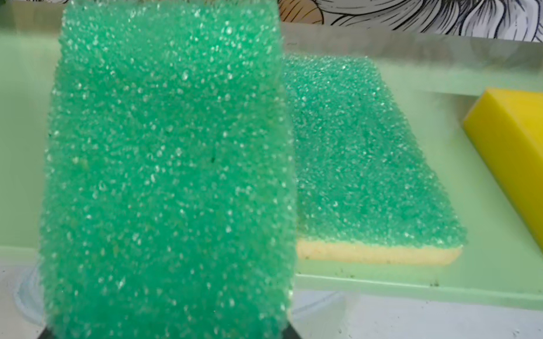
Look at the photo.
Measure how much further back the point at (309, 15) is relative to the point at (54, 140).
around 41.4 centimeters

closer one? the point at (171, 223) / the point at (348, 289)
the point at (171, 223)

what is distance of the point at (197, 3) to the camera
around 9.3 centimeters

What is the depth value of the point at (26, 158)?
around 17.6 centimeters

The point at (171, 223) and the point at (348, 289): distance?
around 12.8 centimeters

distance the point at (54, 140) and the point at (197, 3)
around 4.7 centimeters

